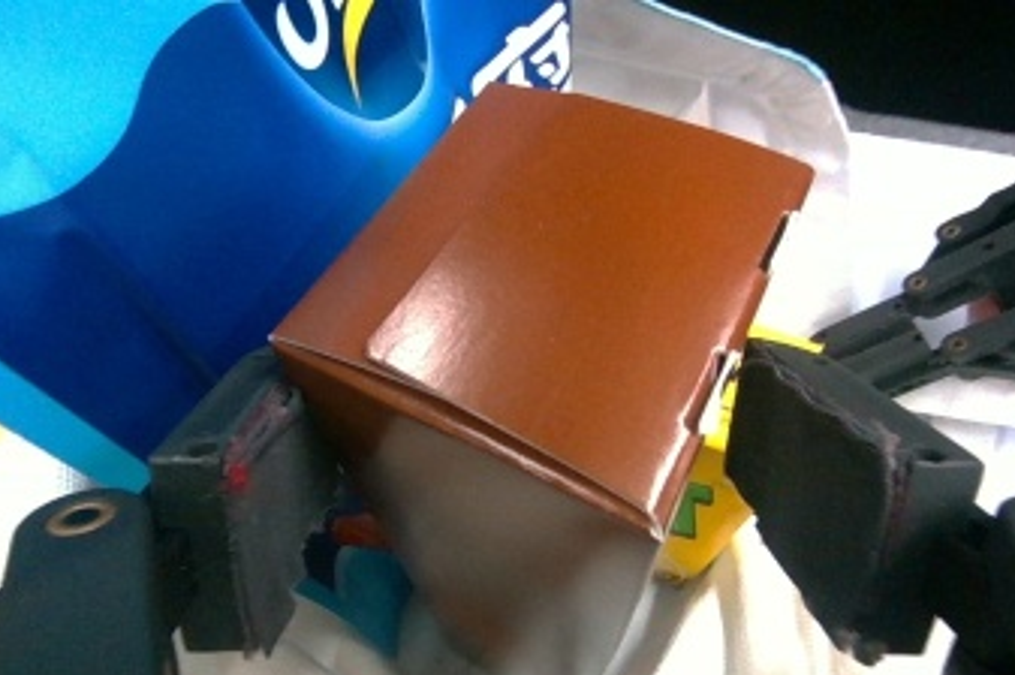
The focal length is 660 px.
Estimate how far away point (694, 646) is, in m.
0.19
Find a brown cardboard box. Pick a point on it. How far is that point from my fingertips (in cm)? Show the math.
Where the fingertips would meet: pixel (525, 405), depth ~ 11.4 cm
Brown cardboard box: pixel (516, 323), depth ~ 7.6 cm
Forward = object depth - fingertip depth = 7.6 - 11.4 = -3.8 cm
Right of the fingertips ~ -0.4 cm
Down from the fingertips ~ -1.2 cm
Total distance = sqrt(forward**2 + right**2 + down**2) = sqrt((-3.8)**2 + (-0.4)**2 + (-1.2)**2) = 4.0 cm
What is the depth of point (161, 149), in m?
0.08
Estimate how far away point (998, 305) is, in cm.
24.5
